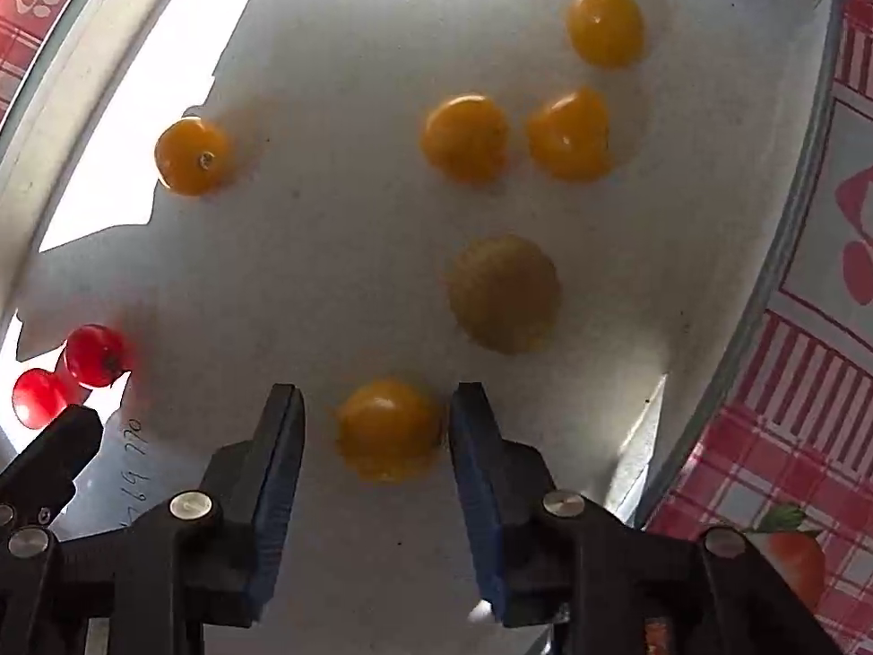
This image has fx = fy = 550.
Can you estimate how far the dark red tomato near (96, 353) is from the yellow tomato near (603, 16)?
164mm
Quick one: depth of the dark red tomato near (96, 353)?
145mm
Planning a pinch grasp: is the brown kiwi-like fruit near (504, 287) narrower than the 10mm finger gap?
no
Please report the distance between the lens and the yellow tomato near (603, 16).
116mm
